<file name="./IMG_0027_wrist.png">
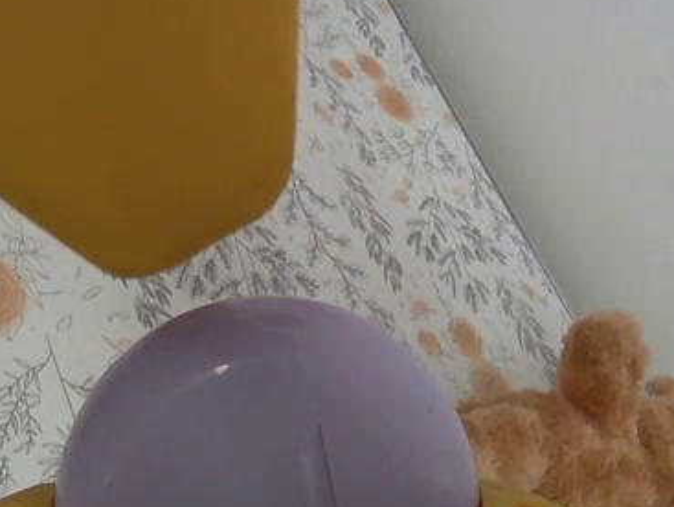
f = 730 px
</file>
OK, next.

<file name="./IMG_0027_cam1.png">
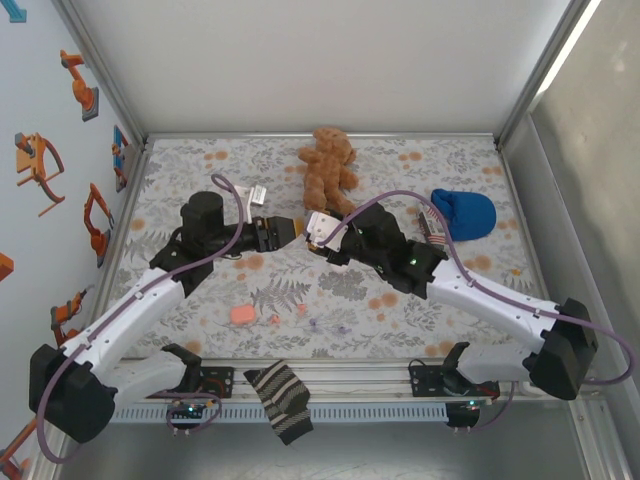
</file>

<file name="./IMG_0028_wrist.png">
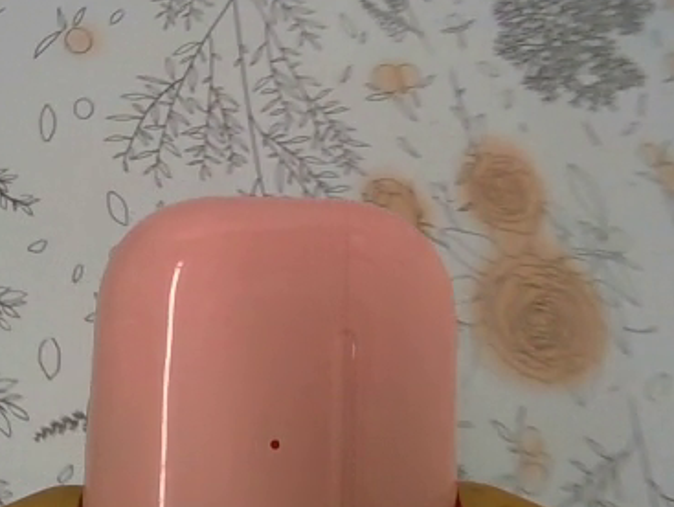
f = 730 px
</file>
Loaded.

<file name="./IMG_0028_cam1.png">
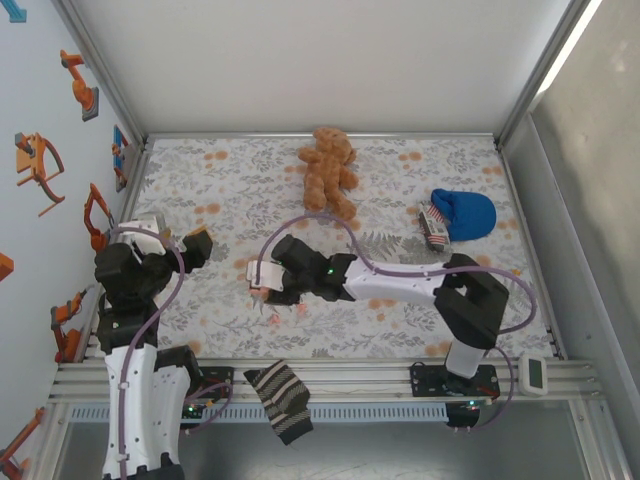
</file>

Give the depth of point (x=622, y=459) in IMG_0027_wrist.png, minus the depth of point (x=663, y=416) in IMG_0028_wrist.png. 0.169 m
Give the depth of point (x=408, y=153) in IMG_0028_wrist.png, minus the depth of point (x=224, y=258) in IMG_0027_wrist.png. -0.205 m
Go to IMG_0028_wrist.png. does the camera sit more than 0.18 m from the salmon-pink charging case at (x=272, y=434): no
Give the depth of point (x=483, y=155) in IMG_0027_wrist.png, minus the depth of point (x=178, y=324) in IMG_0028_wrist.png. 0.645 m
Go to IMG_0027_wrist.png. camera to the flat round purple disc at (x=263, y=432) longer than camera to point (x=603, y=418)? no
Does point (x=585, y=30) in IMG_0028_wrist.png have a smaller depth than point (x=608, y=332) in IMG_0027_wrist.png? yes
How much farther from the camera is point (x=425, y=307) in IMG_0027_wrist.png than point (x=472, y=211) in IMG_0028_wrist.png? 0.282 m
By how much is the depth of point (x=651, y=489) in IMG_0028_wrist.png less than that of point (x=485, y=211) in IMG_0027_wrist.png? 0.400 m
